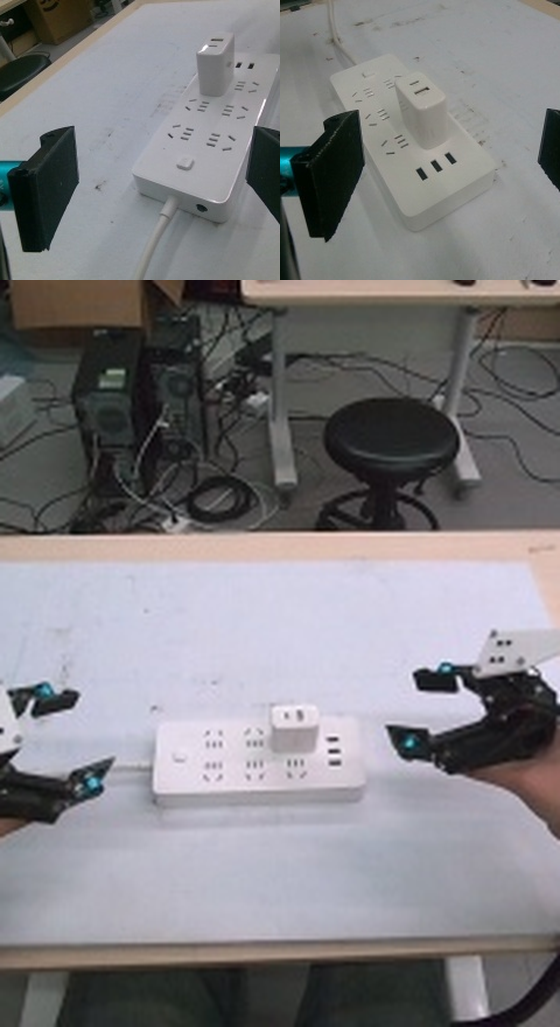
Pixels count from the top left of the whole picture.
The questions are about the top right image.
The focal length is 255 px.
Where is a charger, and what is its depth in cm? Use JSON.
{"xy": [420, 110], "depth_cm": 18.9}
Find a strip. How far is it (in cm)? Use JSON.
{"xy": [418, 145], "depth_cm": 22.6}
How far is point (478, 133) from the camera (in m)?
0.267
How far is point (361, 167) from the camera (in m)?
0.116
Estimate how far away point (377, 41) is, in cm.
41.3
